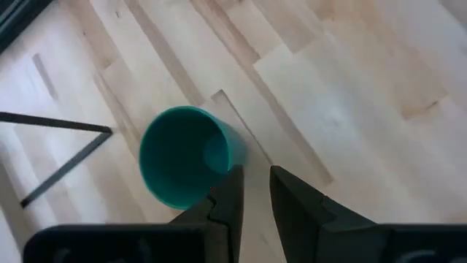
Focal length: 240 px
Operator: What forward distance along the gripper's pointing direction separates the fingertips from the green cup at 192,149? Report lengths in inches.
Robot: around 5.7 inches
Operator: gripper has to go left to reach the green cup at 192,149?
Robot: yes
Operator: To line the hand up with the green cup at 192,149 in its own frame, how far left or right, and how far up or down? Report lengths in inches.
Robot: 2.3 inches left, 2.0 inches down
